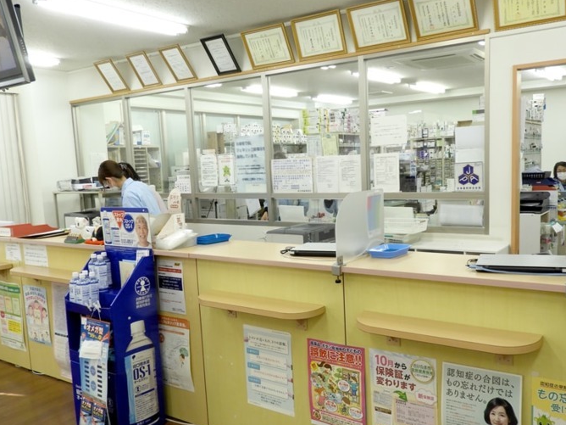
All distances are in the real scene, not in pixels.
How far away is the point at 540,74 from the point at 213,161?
6.11 meters

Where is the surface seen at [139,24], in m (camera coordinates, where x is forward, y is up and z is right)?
(4.46, 1.63, -1.24)

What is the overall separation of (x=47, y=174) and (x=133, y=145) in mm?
1201

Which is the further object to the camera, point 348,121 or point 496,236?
point 348,121

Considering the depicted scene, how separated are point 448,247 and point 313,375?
6.40ft

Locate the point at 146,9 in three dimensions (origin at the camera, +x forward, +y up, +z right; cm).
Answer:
(421, 165, -112)

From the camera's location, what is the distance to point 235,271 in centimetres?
269

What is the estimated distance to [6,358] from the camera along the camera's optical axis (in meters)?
4.17

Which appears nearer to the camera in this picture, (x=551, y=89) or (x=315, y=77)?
(x=315, y=77)

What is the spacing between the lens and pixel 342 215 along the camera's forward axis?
230 cm

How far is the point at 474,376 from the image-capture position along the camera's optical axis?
197cm

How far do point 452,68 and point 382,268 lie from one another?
553 centimetres

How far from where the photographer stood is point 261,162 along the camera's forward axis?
515cm

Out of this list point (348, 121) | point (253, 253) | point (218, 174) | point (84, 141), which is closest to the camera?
point (253, 253)

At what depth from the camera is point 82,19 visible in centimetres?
436

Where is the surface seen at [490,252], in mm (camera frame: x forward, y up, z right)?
(3633, -294, 1525)

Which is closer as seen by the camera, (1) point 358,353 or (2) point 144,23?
(1) point 358,353

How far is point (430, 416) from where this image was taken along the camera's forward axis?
2.08 metres

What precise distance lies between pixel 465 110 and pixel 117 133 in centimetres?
721

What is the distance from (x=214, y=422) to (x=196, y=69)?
3.83 meters

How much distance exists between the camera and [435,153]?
4271 millimetres

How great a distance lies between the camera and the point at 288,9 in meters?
4.37

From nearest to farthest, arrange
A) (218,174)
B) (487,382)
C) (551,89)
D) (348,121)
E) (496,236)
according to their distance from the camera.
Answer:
(487,382) → (496,236) → (348,121) → (218,174) → (551,89)
